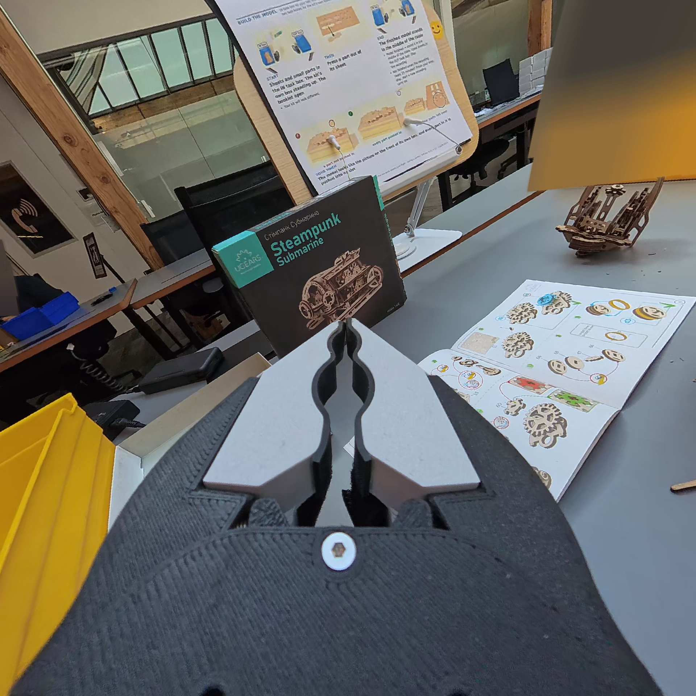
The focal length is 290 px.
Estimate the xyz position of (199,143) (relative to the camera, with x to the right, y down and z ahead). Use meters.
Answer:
(-1.733, -2.399, 3.418)

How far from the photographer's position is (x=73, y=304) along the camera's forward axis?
1683 millimetres

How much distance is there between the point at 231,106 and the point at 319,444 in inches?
183.14

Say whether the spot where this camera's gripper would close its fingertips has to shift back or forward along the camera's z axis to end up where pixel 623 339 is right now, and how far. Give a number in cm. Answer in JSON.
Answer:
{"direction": "forward", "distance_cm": 9.6}

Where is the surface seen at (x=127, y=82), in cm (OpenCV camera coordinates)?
(-229.8, -276.2, 303.7)

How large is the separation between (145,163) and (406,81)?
4037 millimetres

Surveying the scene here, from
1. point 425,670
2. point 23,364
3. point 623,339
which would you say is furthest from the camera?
point 23,364

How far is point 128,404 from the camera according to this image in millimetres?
422

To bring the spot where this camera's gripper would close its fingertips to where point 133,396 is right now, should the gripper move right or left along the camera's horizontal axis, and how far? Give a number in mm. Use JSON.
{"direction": "left", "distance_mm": 353}

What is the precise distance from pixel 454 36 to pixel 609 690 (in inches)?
251.92

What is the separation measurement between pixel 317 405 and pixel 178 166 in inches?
173.52

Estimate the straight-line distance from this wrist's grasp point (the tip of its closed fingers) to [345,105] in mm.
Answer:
413

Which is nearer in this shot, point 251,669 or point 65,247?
point 251,669

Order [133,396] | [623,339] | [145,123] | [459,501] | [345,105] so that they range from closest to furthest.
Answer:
[459,501], [623,339], [345,105], [133,396], [145,123]

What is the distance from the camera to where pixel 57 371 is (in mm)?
1382

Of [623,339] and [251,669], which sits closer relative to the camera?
[251,669]

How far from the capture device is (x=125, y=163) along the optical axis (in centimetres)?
319.2

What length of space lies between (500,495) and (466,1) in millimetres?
6638

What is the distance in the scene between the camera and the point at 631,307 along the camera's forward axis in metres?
0.27

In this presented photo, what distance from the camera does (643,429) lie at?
0.19 meters

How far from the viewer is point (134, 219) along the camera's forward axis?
2132 millimetres

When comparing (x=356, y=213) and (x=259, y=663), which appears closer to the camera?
(x=259, y=663)

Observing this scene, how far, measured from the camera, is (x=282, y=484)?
66mm

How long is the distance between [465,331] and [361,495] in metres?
0.21

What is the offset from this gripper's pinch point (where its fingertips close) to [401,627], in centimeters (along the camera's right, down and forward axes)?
(0.8, 5.5, -11.1)

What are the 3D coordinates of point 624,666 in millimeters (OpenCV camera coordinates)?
(39, 45, 41)

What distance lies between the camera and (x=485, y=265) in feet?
1.41
